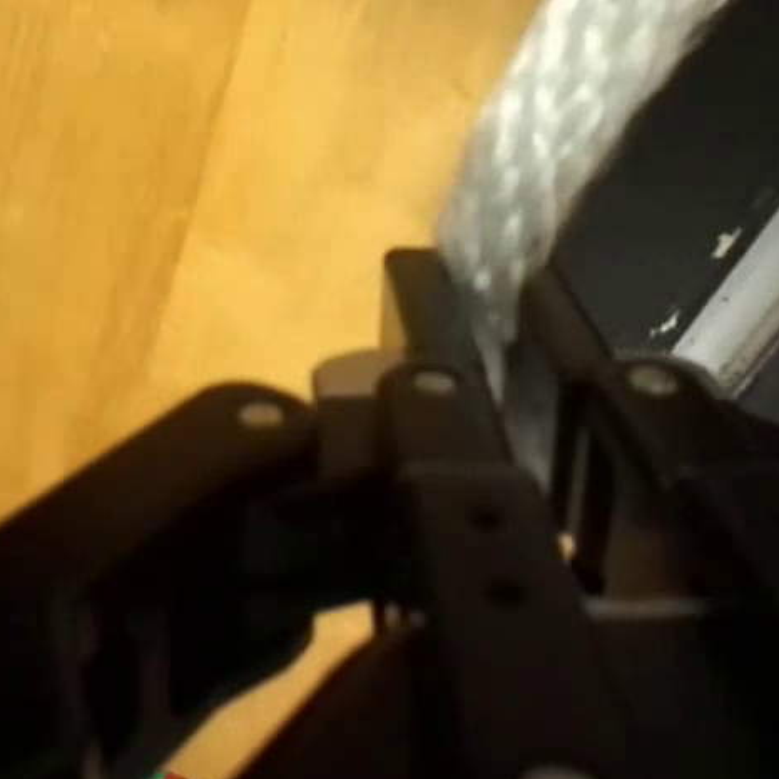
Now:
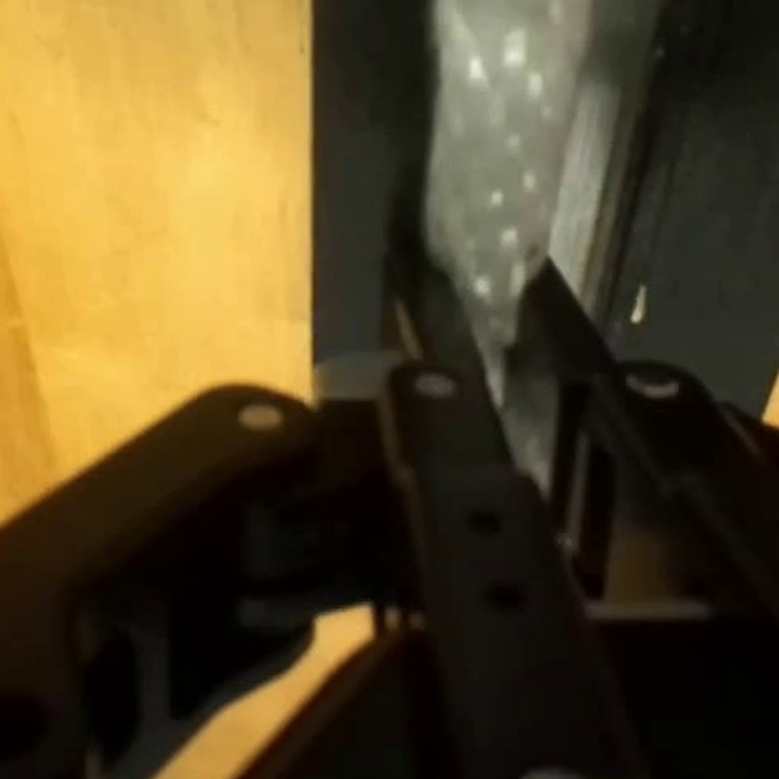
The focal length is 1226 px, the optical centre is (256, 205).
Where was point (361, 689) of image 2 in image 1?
on the gripper
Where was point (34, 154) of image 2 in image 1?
[285, 71]
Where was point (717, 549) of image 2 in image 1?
on the gripper
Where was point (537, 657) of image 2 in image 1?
on the gripper
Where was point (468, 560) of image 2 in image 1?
on the gripper
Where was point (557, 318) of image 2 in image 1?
on the gripper
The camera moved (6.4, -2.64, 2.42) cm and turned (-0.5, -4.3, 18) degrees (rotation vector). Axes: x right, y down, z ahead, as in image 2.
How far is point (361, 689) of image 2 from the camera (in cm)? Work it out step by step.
In image 1: it moves with the camera, so can't triangulate
Depth by eye ≈ 8.8 cm
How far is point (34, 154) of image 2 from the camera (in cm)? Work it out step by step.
In image 1: (285, 71)
Lens distortion: small
Corrected for the turn = (285, 71) rotated by (0.5, 4.3, -18) degrees = (331, 43)
Parallax in x = 331 − 34 = 297 px
Pixels from centre = 331 − 256 = 75 px
Depth = (focal length × move right − pixels from centre × move ahead) / parallax = (1226 × 6.4 − 75 × 2.42) / 297 = (7846.4 − 181.5) / 297 = 7664.9 / 297 = 25.8 cm
